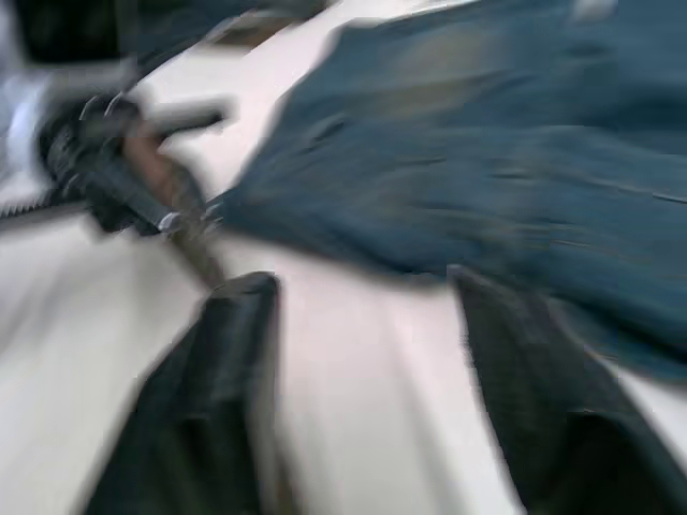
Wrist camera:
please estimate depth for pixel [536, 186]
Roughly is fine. approximately 23 cm
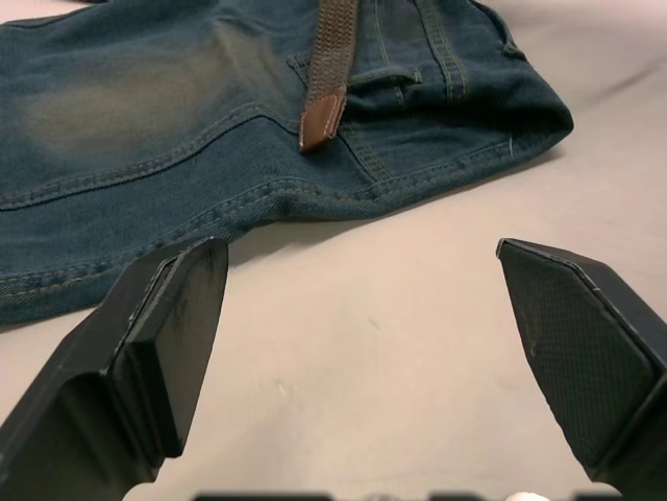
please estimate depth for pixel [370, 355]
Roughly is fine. approximately 16 cm
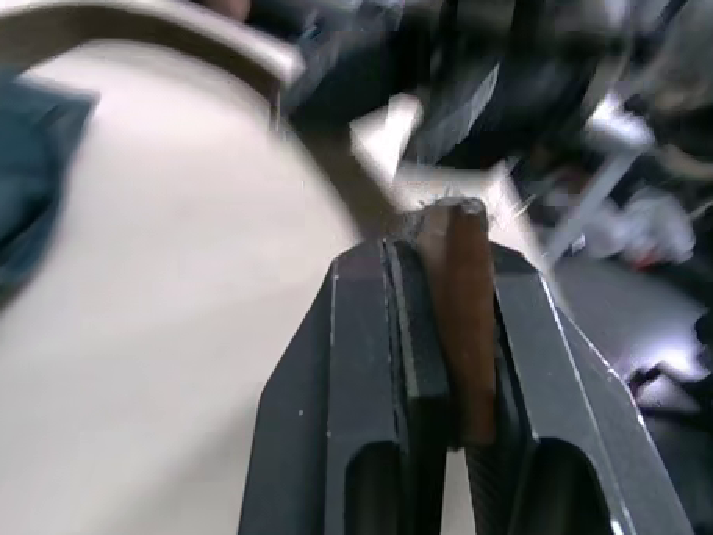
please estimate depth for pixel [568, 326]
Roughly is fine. approximately 7 cm
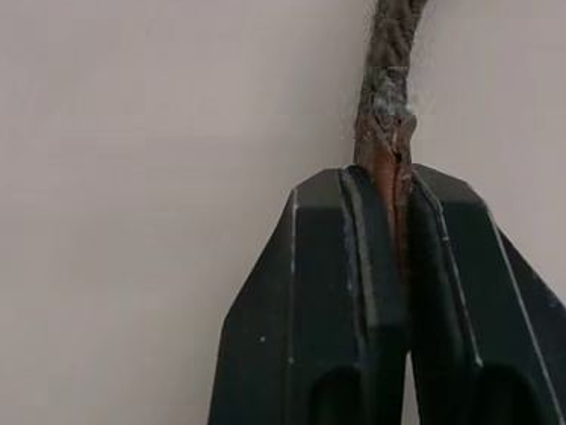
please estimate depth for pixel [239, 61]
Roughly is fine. approximately 11 cm
